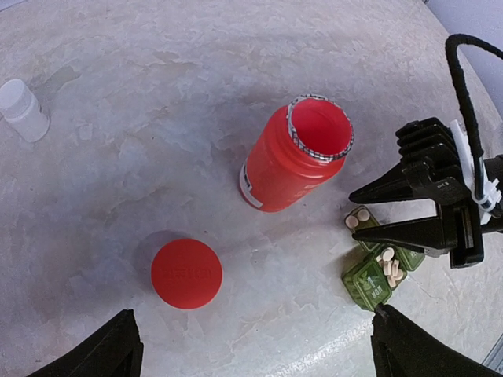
Splitting the photo down the middle, which half would be safe to throw away if the small white bottle @ x=20, y=106 is needed, right or left?
Answer:
Right
If the small white bottle @ x=20, y=106 stays put and the red plastic bottle @ x=301, y=148 is nudged so they separate, which way is the red plastic bottle @ x=301, y=148 nudged, left or right, as the camera sees it?
Answer:
Right
